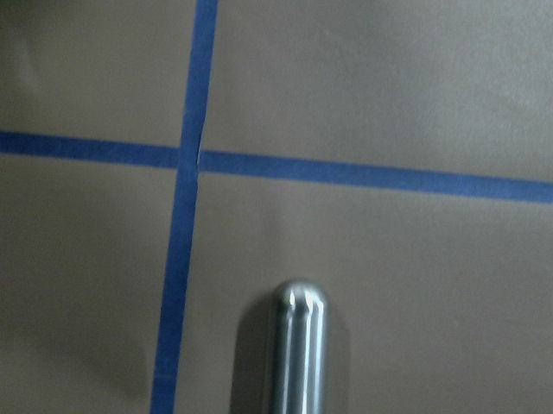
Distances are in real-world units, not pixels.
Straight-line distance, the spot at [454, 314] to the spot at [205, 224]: 11.2cm.
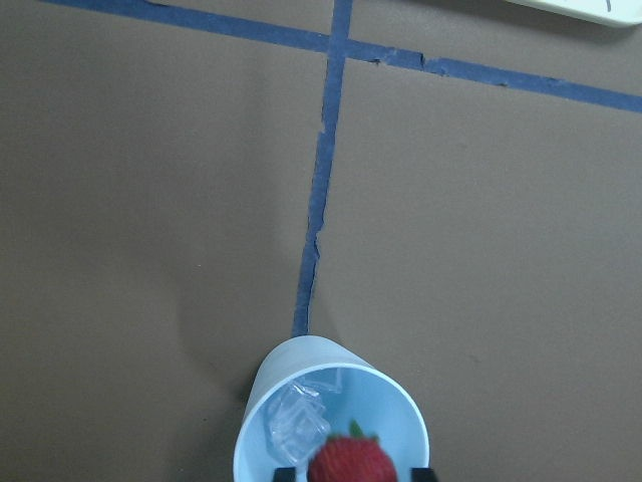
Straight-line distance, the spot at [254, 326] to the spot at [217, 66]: 13.8cm.
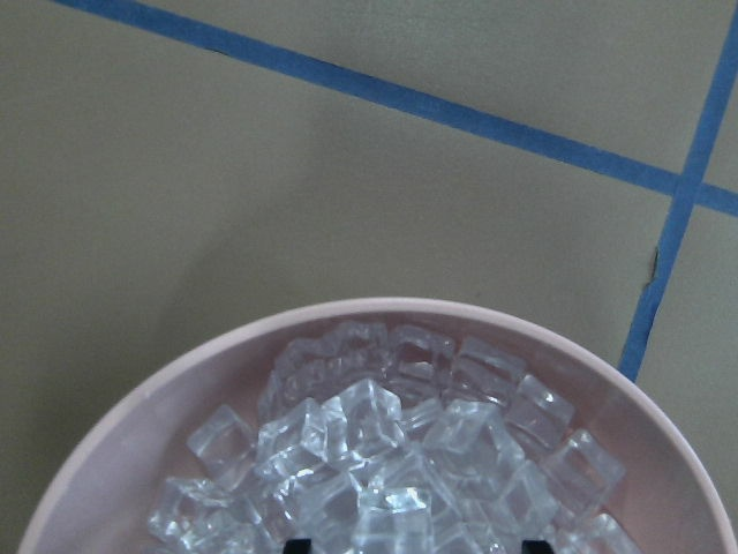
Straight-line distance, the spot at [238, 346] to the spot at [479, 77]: 15.9cm.
